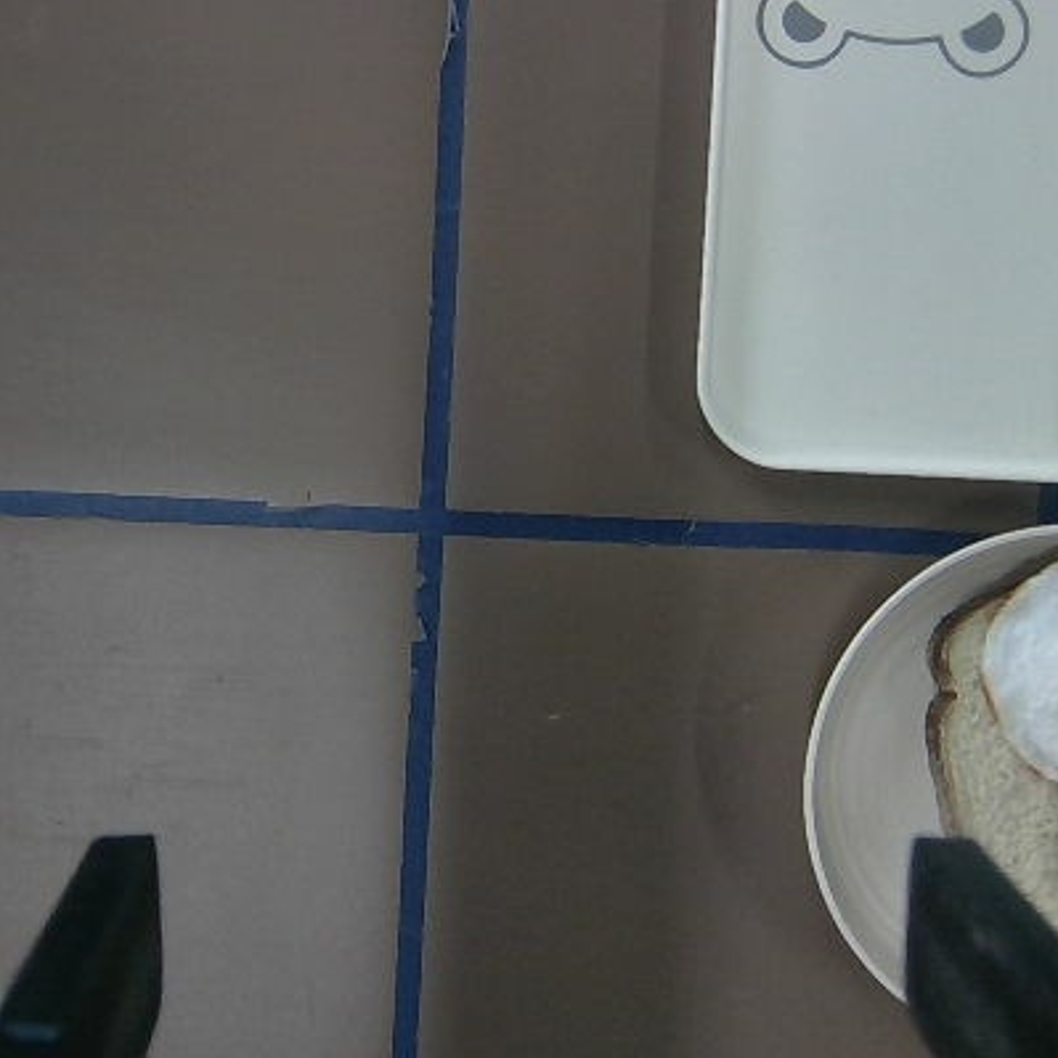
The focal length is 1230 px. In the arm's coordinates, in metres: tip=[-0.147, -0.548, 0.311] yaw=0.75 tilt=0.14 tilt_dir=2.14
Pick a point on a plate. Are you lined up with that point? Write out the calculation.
Plate: pixel (873, 807)
Where the gripper would land: (448, 593)
Offset right in the image ≈ 0.163 m
Offset up in the image ≈ -0.085 m
Image right, in the arm's axes = (cos(yaw), sin(yaw)) = (cos(0.75), sin(0.75)) = (0.732, 0.682)
Image up, in the arm's axes = (-sin(yaw), cos(yaw)) = (-0.682, 0.732)
Move = offset right × image right + offset up × image up = 0.163 × (0.732, 0.682) + (-0.085) × (-0.682, 0.732) = (0.177, 0.049) m
New position = tip + move = (-0.147, -0.548) + (0.177, 0.049) = (0.030, -0.499) m
Length of the move = √(0.177² + 0.049²) = 0.184 m
Lined up (within 0.02 m)? 0.184 ≥ 0.02, so no
